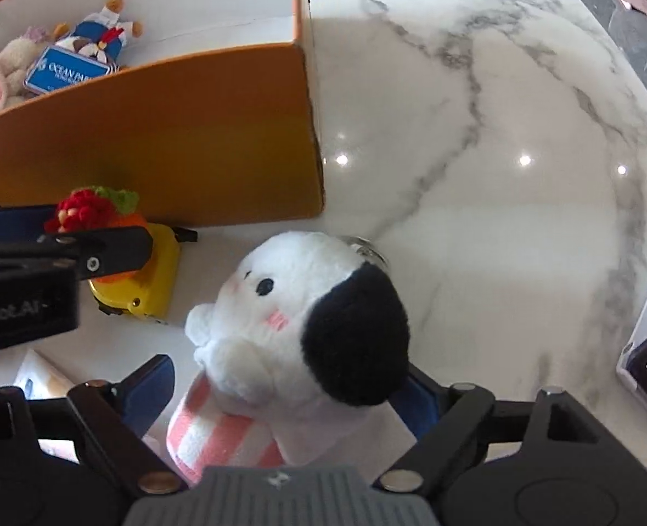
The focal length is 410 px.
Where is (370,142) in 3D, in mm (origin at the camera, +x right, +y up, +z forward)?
(31, 77, 255)

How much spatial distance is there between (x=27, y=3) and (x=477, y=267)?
1.384ft

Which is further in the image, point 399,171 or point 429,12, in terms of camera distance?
point 429,12

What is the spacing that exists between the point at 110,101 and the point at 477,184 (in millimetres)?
205

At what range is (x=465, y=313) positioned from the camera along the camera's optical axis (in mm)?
205

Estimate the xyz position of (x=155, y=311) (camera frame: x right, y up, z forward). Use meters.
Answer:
(-0.087, -0.025, 0.201)

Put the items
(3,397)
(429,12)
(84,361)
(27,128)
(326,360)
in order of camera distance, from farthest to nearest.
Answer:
(429,12), (84,361), (27,128), (326,360), (3,397)

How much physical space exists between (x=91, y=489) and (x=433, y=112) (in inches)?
11.02

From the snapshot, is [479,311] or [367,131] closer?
[479,311]

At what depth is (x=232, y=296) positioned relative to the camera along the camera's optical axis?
0.141 m

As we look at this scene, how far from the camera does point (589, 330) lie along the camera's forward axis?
7.70 inches

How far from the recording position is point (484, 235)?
0.224 metres

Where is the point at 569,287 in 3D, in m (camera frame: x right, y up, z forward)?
(0.143, -0.014, 0.207)

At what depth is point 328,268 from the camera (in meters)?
0.121

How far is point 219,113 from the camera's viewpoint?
154mm

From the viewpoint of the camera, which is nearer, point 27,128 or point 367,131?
point 27,128

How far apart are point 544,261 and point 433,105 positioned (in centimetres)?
13.1

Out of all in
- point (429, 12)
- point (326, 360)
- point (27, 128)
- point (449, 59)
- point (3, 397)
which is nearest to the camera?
point (3, 397)

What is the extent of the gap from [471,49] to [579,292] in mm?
214

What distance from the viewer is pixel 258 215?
0.737 feet

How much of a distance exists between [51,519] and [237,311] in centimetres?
9.6

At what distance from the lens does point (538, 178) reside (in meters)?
0.238

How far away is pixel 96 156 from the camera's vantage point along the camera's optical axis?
167 mm
